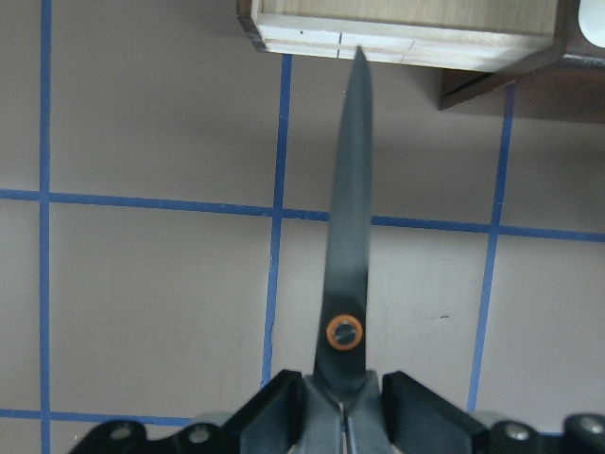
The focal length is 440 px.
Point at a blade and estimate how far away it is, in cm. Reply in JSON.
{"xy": [341, 369], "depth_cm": 13.5}
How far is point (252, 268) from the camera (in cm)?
47.2
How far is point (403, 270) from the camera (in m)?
0.482
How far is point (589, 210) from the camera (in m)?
0.486
